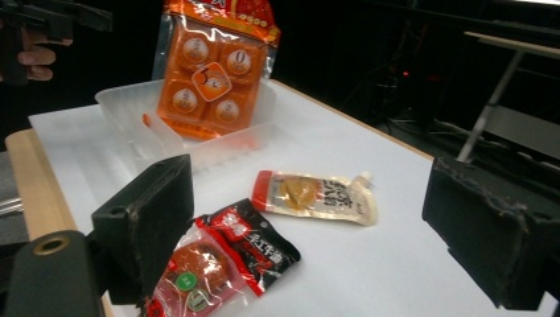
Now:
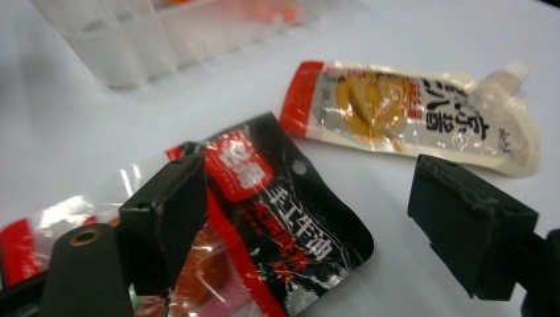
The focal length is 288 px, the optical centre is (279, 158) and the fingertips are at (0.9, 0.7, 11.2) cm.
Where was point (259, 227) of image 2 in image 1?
[247, 251]
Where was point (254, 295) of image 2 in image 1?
[247, 282]
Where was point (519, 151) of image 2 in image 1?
[365, 212]
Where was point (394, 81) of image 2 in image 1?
[308, 181]
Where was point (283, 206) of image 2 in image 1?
[257, 242]
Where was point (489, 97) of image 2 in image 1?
[354, 188]
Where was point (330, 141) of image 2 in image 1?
[278, 212]
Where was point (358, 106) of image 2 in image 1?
[291, 194]
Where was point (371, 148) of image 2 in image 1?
[299, 215]
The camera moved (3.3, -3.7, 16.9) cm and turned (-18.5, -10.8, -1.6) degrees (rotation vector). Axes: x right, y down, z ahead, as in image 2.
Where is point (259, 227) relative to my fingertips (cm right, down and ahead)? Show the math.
In image 1: (247, 251)
Lens distortion: small
Corrected for the turn = (247, 251) rotated by (18.5, 10.8, 1.6) degrees = (301, 154)
Shift in y = 154 − 227 = -73 px
Pixels from centre = 154 − 158 = -4 px
Depth = (focal length × move down − pixels from centre × move ahead) / shift = (288 × (-3.7) − (-4) × 16.9) / (-73) = (-1065.6 − (-67.6)) / (-73) = -998 / (-73) = 13.7 cm
Right of the camera = (x − centre x) × depth / focal length = (259 − 279) × 13.7 / 288 = -1.0 cm
Down from the camera = (y − centre y) × depth / focal length = (227 − 158) × 13.7 / 288 = 3.3 cm
From the fingertips = (right, down, depth) − fingertips = (-1.0, 3.3, 13.7) − (0.9, 0.7, 11.2) = (-1.9, 2.6, 2.5) cm
Between the fingers? no
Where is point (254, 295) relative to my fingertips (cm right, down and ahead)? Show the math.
In image 1: (247, 282)
Lens distortion: small
Corrected for the turn = (247, 282) rotated by (18.5, 10.8, 1.6) degrees = (300, 182)
Shift in y = 182 − 295 = -113 px
Pixels from centre = 182 − 158 = 24 px
Depth = (focal length × move down − pixels from centre × move ahead) / shift = (288 × (-3.7) − 24 × 16.9) / (-113) = (-1065.6 − 405.6) / (-113) = -1471.2 / (-113) = 13.0 cm
Right of the camera = (x − centre x) × depth / focal length = (254 − 279) × 13.0 / 288 = -1.1 cm
Down from the camera = (y − centre y) × depth / focal length = (295 − 158) × 13.0 / 288 = 6.2 cm
From the fingertips = (right, down, depth) − fingertips = (-1.1, 6.2, 13.0) − (0.9, 0.7, 11.2) = (-2.0, 5.5, 1.8) cm
Between the fingers? no
